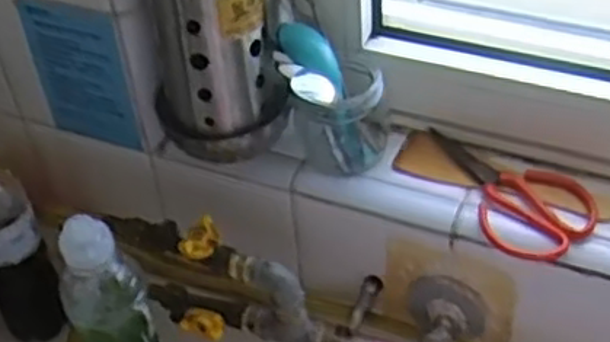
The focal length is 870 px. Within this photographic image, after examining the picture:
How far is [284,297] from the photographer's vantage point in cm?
74.9

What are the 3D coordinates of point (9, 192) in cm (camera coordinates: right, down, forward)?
(-26.8, 2.0, 80.3)

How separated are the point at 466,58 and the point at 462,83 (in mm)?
25

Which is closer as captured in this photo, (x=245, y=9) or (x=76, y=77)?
(x=245, y=9)

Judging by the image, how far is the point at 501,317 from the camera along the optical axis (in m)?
0.792

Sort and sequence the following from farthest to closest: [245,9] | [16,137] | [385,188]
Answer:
[16,137] > [385,188] > [245,9]

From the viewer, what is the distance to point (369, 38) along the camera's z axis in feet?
2.579

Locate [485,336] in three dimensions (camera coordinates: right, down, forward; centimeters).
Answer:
(16.6, 15.3, 79.2)

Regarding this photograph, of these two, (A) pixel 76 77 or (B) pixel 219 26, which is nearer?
(B) pixel 219 26

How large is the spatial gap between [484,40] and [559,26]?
0.067m

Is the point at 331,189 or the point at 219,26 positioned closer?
the point at 219,26

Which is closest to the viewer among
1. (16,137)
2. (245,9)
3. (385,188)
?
(245,9)

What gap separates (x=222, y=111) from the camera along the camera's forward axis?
2.480 ft

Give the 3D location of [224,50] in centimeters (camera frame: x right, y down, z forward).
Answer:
(-6.6, -10.0, 72.8)

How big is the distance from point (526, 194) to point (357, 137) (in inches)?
6.18

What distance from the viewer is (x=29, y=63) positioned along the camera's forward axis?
85.6 centimetres

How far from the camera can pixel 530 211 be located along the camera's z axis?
0.726 metres

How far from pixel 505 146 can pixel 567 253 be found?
0.165 meters

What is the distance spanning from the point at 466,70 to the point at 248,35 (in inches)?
8.53

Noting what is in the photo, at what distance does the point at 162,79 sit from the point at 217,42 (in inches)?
3.39

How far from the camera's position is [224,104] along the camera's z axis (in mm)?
752

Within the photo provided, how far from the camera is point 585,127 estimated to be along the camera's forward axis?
0.805 metres

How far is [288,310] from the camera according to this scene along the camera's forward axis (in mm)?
760
